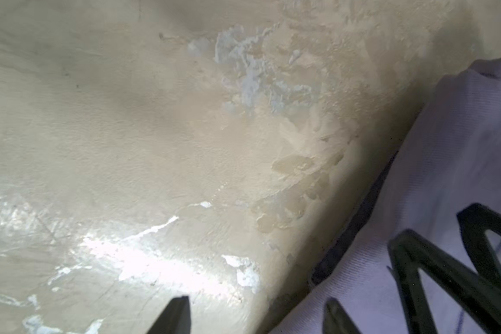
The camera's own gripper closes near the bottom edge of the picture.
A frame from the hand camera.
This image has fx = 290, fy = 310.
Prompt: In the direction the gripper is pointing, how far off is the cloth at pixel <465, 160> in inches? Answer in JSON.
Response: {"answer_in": 3.7}

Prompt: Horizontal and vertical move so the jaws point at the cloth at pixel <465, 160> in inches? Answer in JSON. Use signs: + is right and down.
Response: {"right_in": 5.0, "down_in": -0.1}

